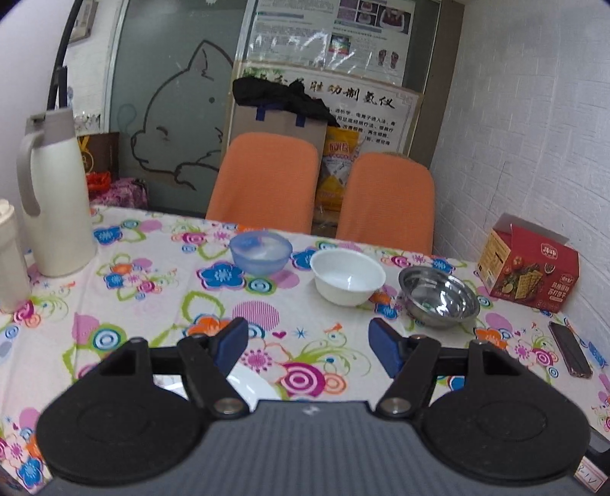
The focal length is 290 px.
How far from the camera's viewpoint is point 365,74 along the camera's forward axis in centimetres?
114.3

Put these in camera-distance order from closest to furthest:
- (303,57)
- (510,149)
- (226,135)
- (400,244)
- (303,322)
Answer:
1. (303,322)
2. (510,149)
3. (400,244)
4. (303,57)
5. (226,135)

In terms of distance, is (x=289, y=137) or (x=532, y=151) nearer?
(x=532, y=151)

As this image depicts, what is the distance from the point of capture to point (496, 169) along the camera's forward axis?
0.805 m

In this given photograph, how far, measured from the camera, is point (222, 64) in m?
1.137

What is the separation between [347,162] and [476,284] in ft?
2.953

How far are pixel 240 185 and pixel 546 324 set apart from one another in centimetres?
96.1

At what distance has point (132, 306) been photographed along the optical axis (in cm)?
31.2

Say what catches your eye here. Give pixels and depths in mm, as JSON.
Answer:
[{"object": "table", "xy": [160, 305], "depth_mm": 328}, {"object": "plate", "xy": [248, 384], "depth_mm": 221}]

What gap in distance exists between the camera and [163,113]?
124.4 centimetres

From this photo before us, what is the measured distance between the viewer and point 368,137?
4.281 ft

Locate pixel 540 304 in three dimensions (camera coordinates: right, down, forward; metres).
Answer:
(0.494, 0.112, 0.472)

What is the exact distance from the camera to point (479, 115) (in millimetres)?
896

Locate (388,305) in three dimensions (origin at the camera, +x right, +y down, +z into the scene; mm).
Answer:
(113, 79, 422)

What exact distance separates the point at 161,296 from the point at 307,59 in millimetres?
1258

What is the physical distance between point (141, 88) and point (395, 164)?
1.405 m

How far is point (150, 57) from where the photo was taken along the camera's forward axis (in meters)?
1.075

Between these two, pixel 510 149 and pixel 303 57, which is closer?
pixel 510 149
